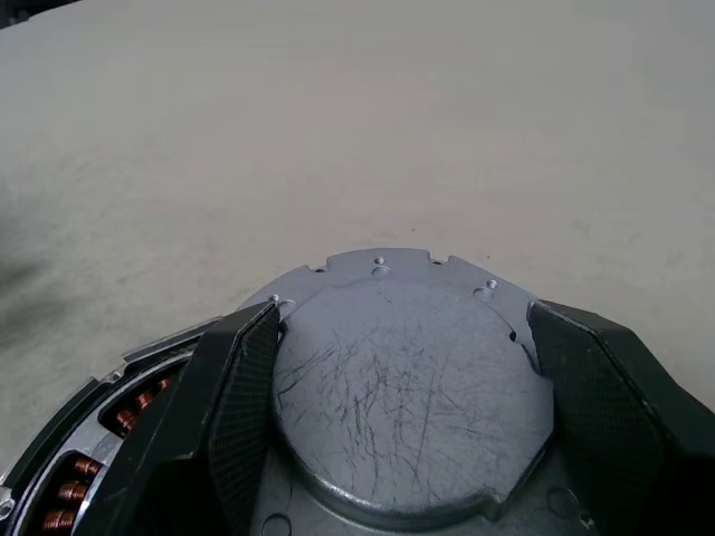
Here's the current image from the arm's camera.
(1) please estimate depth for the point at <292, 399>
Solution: 0.088m
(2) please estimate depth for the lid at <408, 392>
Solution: 0.088m
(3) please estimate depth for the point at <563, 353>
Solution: 0.084m
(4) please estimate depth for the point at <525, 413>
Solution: 0.084m
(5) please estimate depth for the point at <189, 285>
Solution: 0.165m
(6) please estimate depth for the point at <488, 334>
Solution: 0.098m
